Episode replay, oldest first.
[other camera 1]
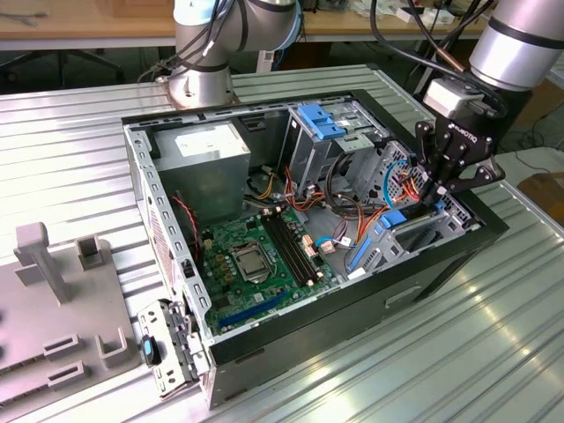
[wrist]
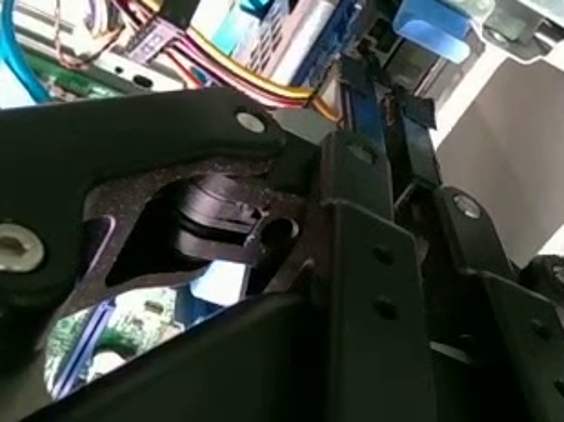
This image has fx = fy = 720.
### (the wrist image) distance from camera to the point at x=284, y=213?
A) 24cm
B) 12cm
B)

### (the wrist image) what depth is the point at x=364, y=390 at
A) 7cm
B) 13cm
A)

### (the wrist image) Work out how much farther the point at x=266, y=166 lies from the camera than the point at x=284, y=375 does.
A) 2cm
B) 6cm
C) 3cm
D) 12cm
C)

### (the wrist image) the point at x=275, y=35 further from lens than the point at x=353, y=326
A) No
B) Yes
B)

